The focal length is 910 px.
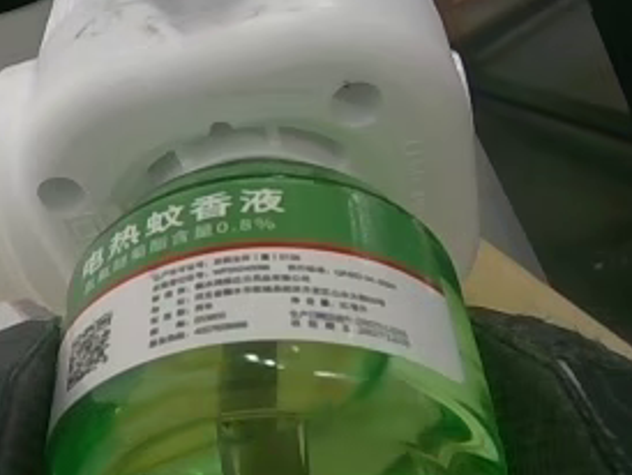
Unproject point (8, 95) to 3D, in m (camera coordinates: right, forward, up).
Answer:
(-0.040, 0.112, 0.018)

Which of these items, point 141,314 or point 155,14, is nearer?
point 141,314

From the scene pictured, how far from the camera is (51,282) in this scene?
0.354 feet

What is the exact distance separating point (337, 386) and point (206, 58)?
0.123 ft

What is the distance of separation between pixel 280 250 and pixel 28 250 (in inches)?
1.72

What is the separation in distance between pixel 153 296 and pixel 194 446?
0.013 meters

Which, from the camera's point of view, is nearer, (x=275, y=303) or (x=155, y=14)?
(x=275, y=303)

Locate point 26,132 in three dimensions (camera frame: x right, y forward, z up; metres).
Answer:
(-0.032, 0.097, 0.012)

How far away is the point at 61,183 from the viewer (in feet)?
0.332

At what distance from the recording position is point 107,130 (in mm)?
93

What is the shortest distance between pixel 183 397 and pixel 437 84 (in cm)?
4.6

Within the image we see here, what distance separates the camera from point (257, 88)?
9.3cm

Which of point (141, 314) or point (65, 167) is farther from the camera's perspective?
point (65, 167)

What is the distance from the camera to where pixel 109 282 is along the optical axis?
8.0cm

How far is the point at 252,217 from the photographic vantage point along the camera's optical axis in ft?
0.259

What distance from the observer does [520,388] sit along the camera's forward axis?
80 mm

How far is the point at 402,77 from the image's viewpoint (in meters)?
0.096

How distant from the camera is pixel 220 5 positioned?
9.5 centimetres

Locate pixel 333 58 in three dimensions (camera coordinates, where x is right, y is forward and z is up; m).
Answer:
(0.001, 0.093, 0.018)
